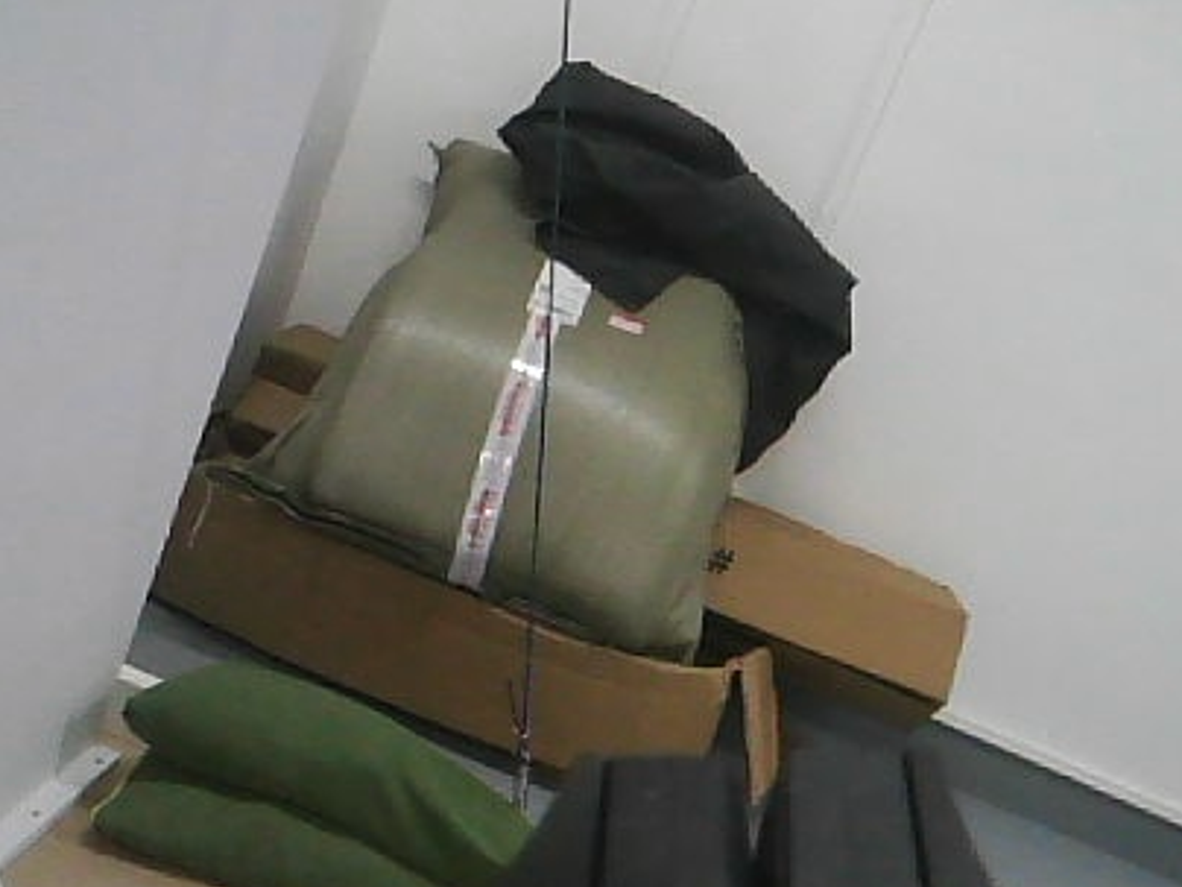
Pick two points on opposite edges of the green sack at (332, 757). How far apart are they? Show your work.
Physical size ≈ 12.8 cm
Edges: (307, 814), (358, 702)
Apparent size = sqrt((358 - 307)^2 + (814 - 702)^2) = 123 px
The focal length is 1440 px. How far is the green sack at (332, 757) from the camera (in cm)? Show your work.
Depth = focal length * physical size / apparent size = 1440 * 12.8 / 123 = 149.9 cm
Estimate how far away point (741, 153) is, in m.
2.372
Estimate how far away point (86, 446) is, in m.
1.268
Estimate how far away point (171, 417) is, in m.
1.442
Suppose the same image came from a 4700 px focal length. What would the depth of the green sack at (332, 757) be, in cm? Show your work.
Depth = focal length * physical size / apparent size = 4700 * 12.8 / 123 = 489.1 cm
